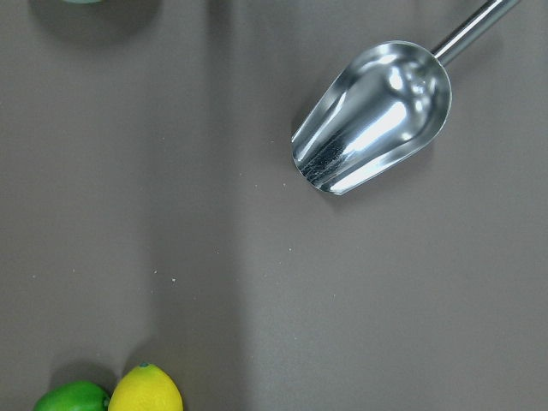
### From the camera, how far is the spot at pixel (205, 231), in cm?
38.8 cm

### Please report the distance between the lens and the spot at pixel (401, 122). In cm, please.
35.7 cm

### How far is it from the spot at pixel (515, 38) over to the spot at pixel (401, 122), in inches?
5.6 in

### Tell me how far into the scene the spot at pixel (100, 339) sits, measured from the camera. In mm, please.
395 mm

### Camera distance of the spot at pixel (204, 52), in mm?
384 mm

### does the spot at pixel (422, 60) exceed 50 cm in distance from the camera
nope

